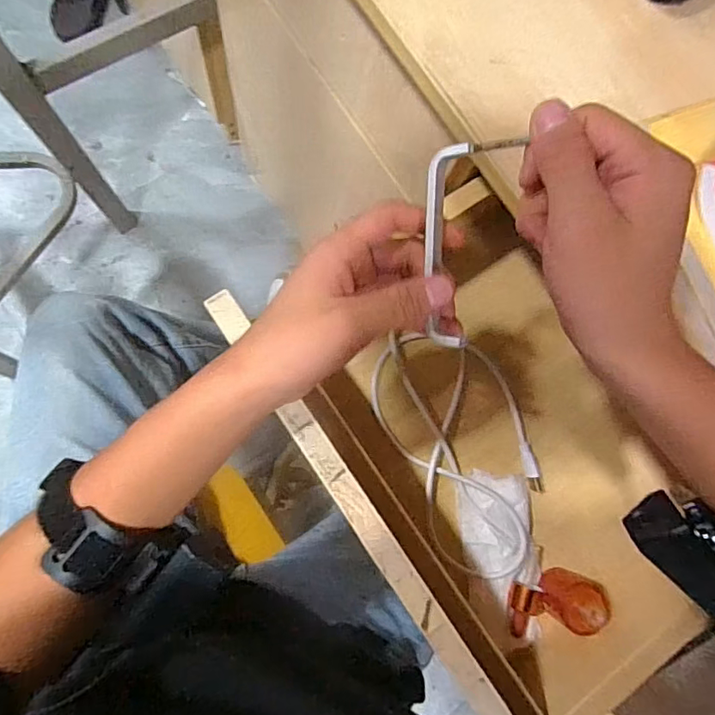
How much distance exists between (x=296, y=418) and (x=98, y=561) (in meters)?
0.125

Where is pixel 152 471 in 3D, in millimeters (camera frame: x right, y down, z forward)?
(-102, 56, 254)

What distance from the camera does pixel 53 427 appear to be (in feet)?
1.653

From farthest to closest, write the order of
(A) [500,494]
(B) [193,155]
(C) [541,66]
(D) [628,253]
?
1. (B) [193,155]
2. (A) [500,494]
3. (C) [541,66]
4. (D) [628,253]

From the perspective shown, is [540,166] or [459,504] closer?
[540,166]

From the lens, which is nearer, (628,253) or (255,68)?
(628,253)

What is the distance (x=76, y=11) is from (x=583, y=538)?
1.296 metres

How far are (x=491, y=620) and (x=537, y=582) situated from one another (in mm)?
49

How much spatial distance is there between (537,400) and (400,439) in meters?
0.126

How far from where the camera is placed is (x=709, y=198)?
0.963ft

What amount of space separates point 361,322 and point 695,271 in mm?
211

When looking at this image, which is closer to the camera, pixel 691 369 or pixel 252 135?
pixel 691 369

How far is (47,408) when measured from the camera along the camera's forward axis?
50.8cm

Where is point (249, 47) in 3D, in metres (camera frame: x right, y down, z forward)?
(-0.134, -0.383, 0.614)

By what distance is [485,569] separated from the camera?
422mm

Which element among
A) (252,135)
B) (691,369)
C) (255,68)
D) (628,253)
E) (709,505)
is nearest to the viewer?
(628,253)

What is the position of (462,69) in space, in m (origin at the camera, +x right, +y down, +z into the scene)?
(0.067, -0.186, 0.324)

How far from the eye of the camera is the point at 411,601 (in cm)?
30.4

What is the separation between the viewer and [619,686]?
13.58 inches

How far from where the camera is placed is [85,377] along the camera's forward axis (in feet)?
1.717

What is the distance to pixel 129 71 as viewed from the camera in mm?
1063

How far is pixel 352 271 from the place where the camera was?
0.877 feet

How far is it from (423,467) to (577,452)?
0.456 feet
